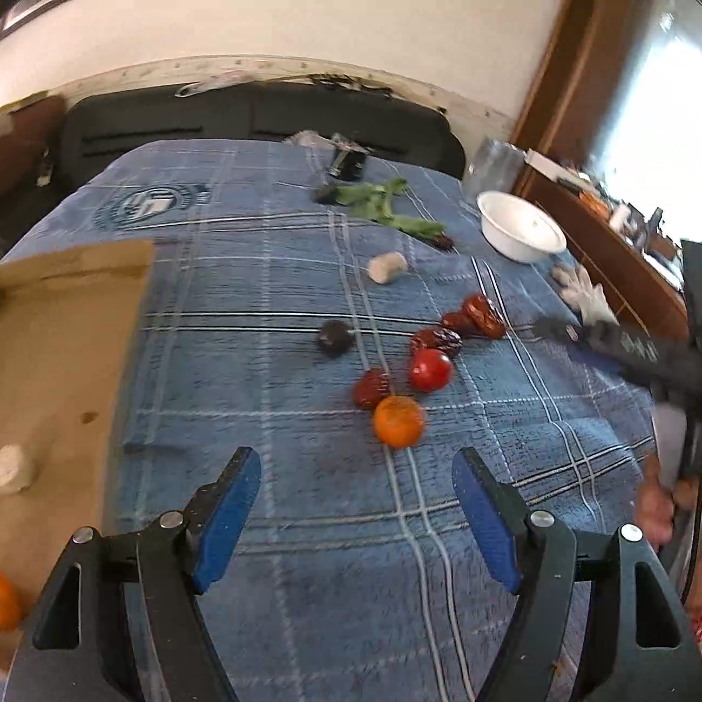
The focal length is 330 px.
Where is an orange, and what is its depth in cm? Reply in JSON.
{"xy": [399, 418], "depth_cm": 18.6}
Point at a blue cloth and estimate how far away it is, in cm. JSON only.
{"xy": [357, 588], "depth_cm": 13.6}
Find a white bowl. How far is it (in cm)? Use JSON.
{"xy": [531, 233], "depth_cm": 45.4}
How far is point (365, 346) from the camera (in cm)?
25.0
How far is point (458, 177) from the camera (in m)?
1.24
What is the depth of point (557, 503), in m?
0.19
